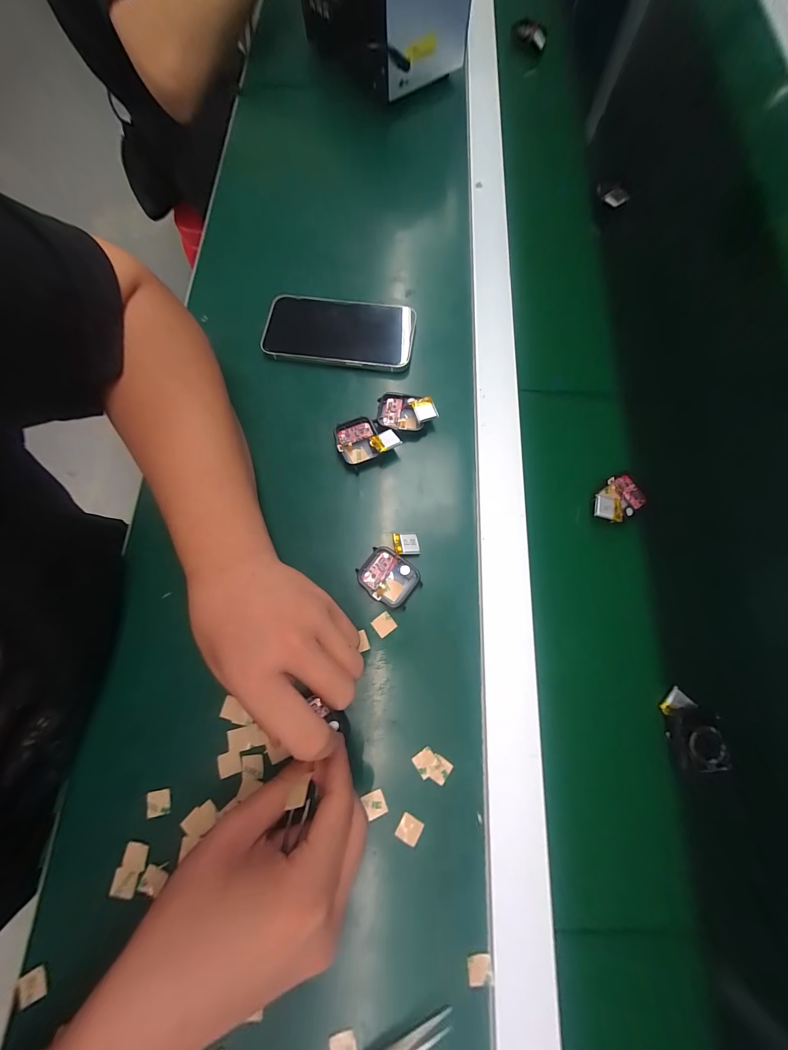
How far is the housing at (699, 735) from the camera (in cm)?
24.3
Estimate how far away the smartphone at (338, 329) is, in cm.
32.6
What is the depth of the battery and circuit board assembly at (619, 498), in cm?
28.2
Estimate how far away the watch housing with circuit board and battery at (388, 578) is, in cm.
26.8
